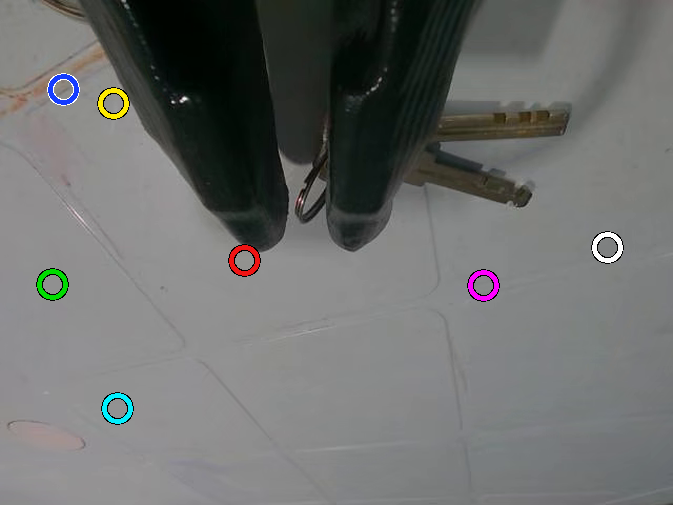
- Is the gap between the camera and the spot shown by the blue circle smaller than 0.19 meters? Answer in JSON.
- {"answer": true}
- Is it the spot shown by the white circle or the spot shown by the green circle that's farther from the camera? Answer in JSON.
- {"answer": "spot shown by the green circle"}
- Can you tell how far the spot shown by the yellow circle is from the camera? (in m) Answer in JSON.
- {"answer_m": 0.102}
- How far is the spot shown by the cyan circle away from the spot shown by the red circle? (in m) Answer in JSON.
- {"answer_m": 0.146}
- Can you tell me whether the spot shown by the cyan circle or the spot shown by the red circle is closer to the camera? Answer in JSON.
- {"answer": "spot shown by the red circle"}
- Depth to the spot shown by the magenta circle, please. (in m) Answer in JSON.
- {"answer_m": 0.134}
